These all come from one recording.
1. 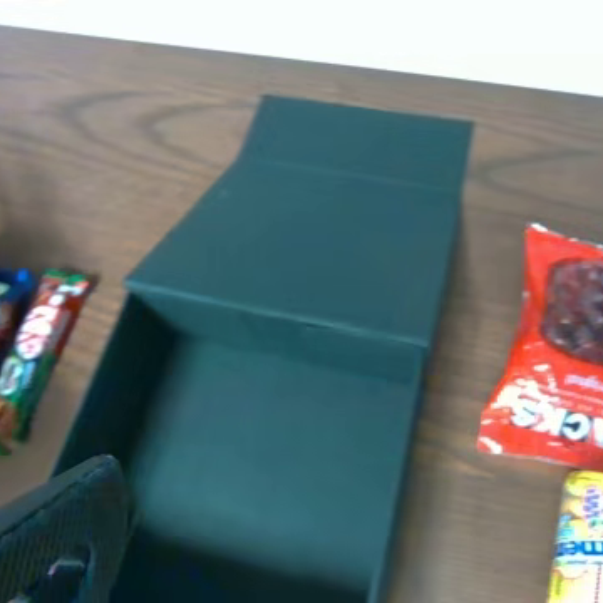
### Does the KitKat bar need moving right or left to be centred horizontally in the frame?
right

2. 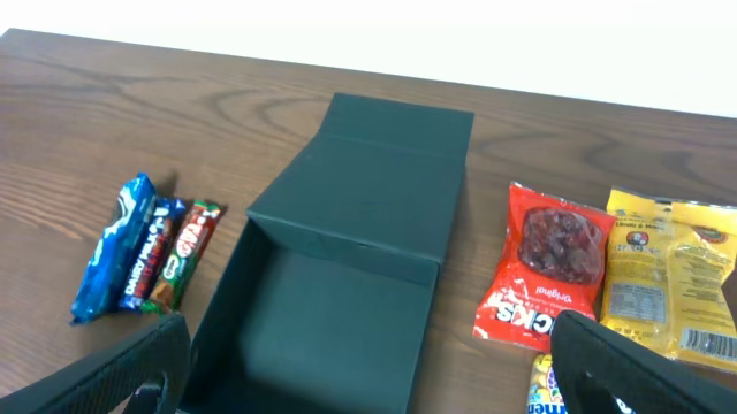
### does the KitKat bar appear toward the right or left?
left

